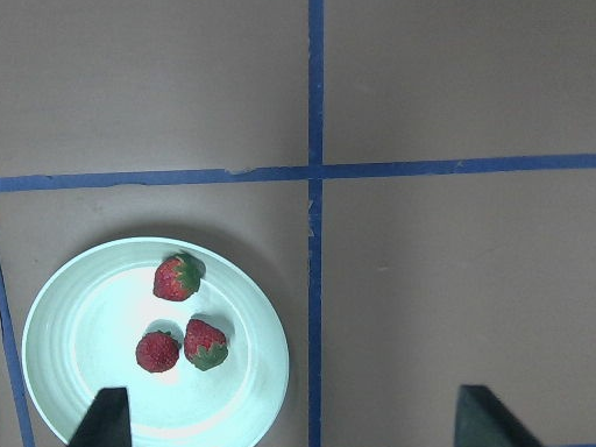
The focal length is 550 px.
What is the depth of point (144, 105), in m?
0.369
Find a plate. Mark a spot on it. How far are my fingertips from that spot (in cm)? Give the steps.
Where the fingertips would meet: pixel (291, 398), depth ≈ 15.9 cm
Plate: pixel (194, 419), depth ≈ 43.6 cm
Forward = object depth - fingertip depth = 43.6 - 15.9 = 27.7 cm
Right of the fingertips ≈ -5.7 cm
Down from the fingertips ≈ 8.4 cm
Total distance = sqrt(forward^2 + right^2 + down^2) = sqrt(27.7^2 + (-5.7)^2 + 8.4^2) = 29.5 cm
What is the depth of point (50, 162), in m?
0.382
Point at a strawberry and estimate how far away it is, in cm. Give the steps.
Position in the image: (205, 343)
Opposite edges: (185, 337), (225, 357)
Size in pixels = sqrt((225 - 185)^2 + (357 - 337)^2) = 45 px
Actual size ≈ 3.2 cm
Distance = focal length * actual size / size in pixels = 550 * 3.2 / 45 = 39.1 cm
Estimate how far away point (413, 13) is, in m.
0.349
